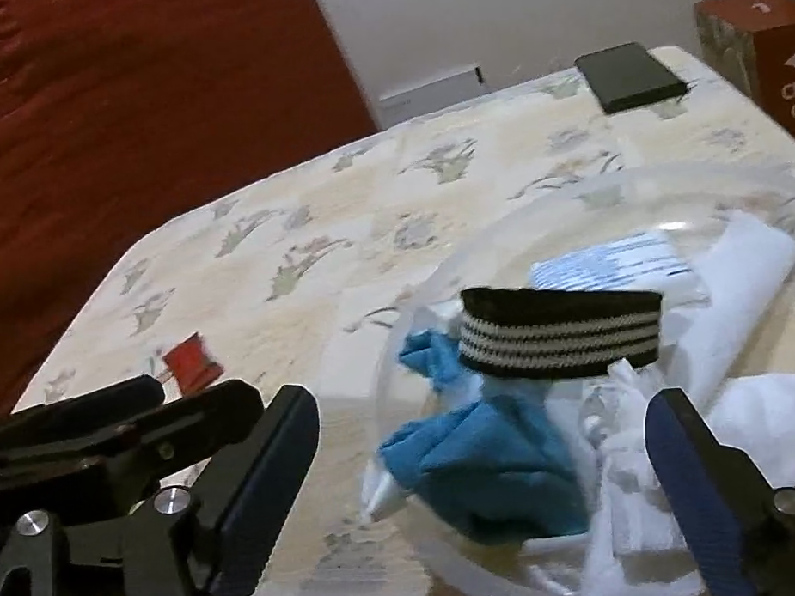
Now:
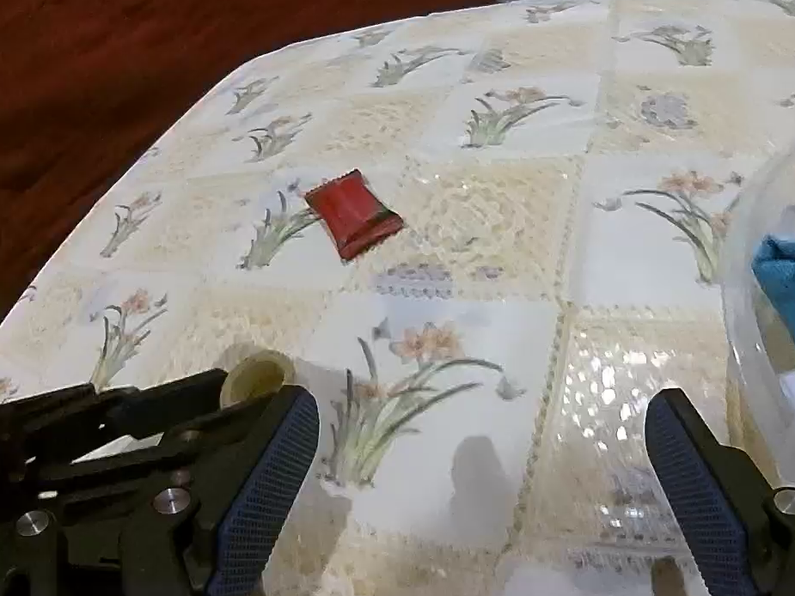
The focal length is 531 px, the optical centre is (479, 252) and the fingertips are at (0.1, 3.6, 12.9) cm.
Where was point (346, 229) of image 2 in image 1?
[186, 380]
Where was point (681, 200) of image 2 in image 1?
[405, 311]
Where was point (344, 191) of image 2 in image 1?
[186, 351]
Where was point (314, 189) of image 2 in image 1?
[170, 352]
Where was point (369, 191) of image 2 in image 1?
[203, 348]
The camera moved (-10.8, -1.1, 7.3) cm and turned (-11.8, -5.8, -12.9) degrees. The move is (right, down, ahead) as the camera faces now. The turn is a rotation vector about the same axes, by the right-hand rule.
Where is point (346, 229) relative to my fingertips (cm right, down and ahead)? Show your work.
Same point in image 1: (186, 380)
Lens distortion: too large to triangulate
Estimated depth ≈ 27.6 cm
Right of the camera = (x − centre x) × depth / focal length = (346 − 479) × 27.6 / 531 = -6.9 cm
Down from the camera = (y − centre y) × depth / focal length = (229 − 252) × 27.6 / 531 = -1.2 cm
From the fingertips = (right, down, depth) − fingertips = (-6.9, -1.2, 27.6) − (0.1, 3.6, 12.9) = (-7.0, -4.8, 14.7) cm
Between the fingers? no
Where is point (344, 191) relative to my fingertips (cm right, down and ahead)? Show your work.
Same point in image 1: (186, 351)
Lens distortion: too large to triangulate
Estimated depth ≈ 29.7 cm
Right of the camera ≈ -7.8 cm
Down from the camera ≈ -3.5 cm
From the fingertips = (right, down, depth) − fingertips = (-7.8, -3.5, 29.7) − (0.1, 3.6, 12.9) = (-7.9, -7.1, 16.8) cm
Between the fingers? no
